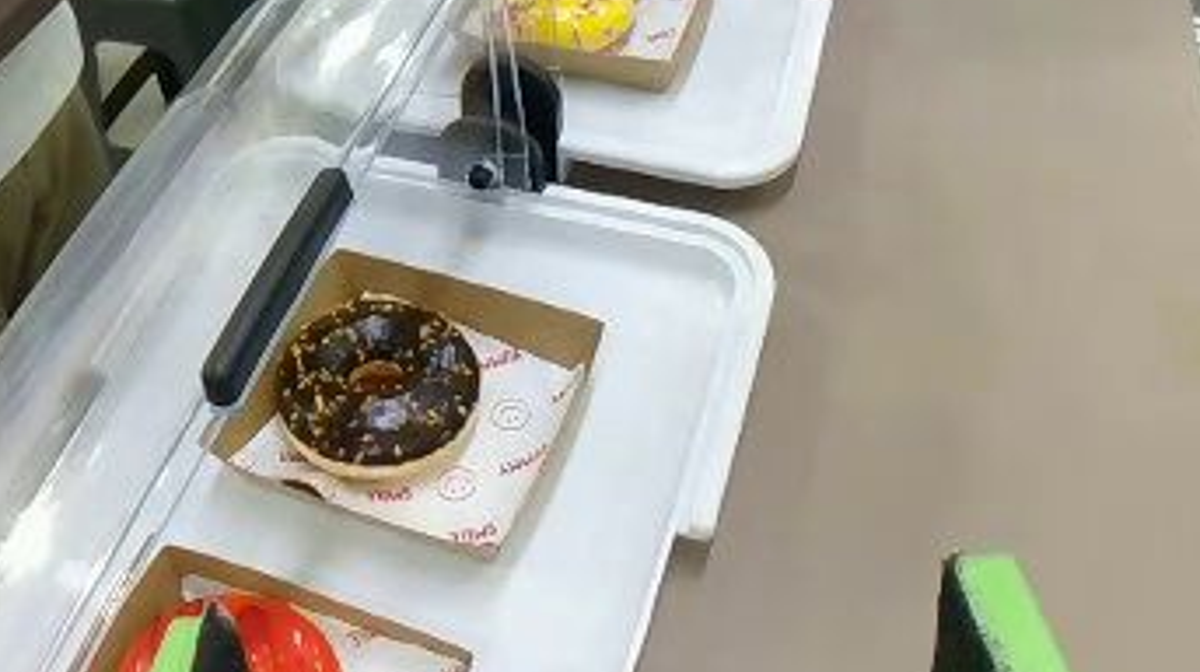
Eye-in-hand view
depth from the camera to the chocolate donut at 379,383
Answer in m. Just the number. 0.562
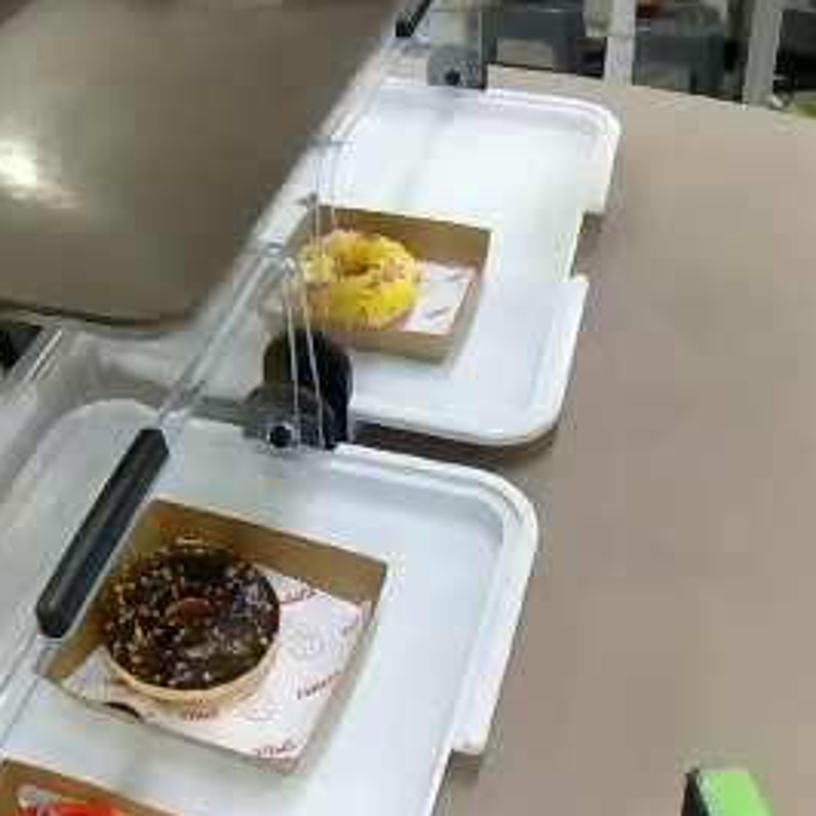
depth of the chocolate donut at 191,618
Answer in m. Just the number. 0.562
